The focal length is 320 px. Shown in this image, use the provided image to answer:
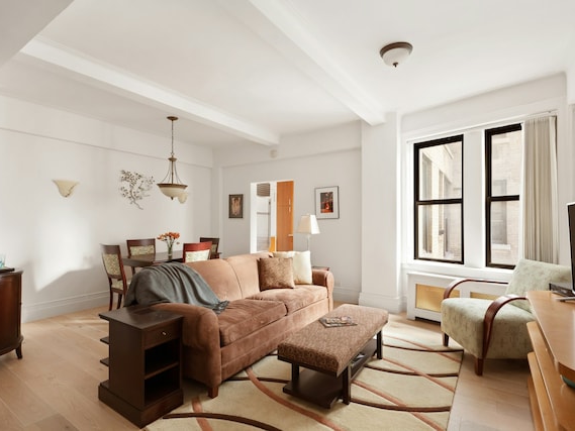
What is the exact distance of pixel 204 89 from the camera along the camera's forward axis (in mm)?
3795

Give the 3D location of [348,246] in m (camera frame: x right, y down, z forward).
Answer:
(0.98, 0.51, 5.22)

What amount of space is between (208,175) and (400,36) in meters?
4.92

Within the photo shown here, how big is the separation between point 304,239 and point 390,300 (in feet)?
5.81

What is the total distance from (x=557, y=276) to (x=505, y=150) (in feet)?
5.72

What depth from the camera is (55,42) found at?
8.97 feet

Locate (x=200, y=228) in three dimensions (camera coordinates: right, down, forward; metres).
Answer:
(-1.79, 0.27, 6.63)

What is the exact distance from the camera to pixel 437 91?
3.81 meters

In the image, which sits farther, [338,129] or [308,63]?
[338,129]

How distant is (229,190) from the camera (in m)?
6.66

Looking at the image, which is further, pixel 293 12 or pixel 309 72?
pixel 309 72

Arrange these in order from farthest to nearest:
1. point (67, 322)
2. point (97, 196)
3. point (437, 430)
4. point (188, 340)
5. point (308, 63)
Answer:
1. point (97, 196)
2. point (67, 322)
3. point (308, 63)
4. point (188, 340)
5. point (437, 430)

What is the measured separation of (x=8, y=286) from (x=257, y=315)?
7.52 ft

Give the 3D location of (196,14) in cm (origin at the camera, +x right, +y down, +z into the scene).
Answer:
(-68, -150, 241)

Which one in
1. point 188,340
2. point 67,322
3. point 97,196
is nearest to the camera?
point 188,340

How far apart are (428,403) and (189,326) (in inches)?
70.4

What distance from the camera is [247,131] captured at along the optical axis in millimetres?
5132

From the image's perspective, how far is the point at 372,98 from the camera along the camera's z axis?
4009 mm

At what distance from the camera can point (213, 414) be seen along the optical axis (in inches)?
85.0

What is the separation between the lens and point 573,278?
81.7 inches

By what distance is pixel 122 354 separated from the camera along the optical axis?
218 centimetres

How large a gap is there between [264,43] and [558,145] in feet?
10.3

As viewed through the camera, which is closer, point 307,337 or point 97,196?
point 307,337
